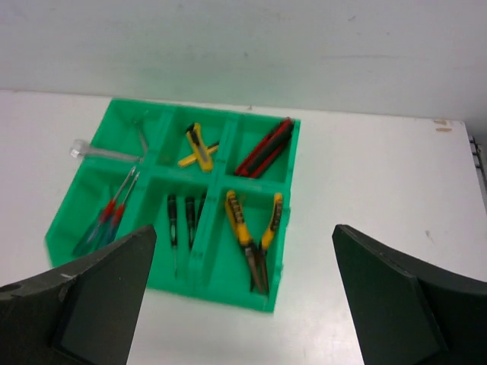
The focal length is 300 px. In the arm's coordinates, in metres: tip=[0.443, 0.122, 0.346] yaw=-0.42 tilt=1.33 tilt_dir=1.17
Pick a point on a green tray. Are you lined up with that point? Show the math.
Green tray: pixel (224, 289)
Spot straight below the gripper: (258, 303)
Error right in the picture ≈ -0.049 m
Error up in the picture ≈ 0.020 m
Picture right, in the arm's axes = (cos(yaw), sin(yaw)) = (cos(-0.42), sin(-0.42)) = (0.913, -0.408)
Picture up, in the arm's axes = (-sin(yaw), cos(yaw)) = (0.408, 0.913)
Move = error right × picture right + error up × picture up = -0.049 × (0.913, -0.408) + 0.020 × (0.408, 0.913) = (-0.037, 0.038) m
New position = tip + move = (0.443, 0.122) + (-0.037, 0.038) = (0.406, 0.160) m
Length of the move = √((-0.037)² + 0.038²) = 0.053 m
Lined up (within 0.02 m)? 0.053 ≥ 0.02, so no
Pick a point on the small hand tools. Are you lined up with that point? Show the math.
Small hand tools: pixel (242, 224)
Spot straight below the gripper: (258, 303)
Error right in the picture ≈ -0.022 m
Error up in the picture ≈ 0.113 m
Picture right, in the arm's axes = (cos(yaw), sin(yaw)) = (cos(-0.42), sin(-0.42)) = (0.913, -0.408)
Picture up, in the arm's axes = (-sin(yaw), cos(yaw)) = (0.408, 0.913)
Move = error right × picture right + error up × picture up = -0.022 × (0.913, -0.408) + 0.113 × (0.408, 0.913) = (0.026, 0.112) m
New position = tip + move = (0.443, 0.122) + (0.026, 0.112) = (0.469, 0.234) m
Length of the move = √(0.026² + 0.112²) = 0.115 m
Lined up (within 0.02 m)? 0.115 ≥ 0.02, so no
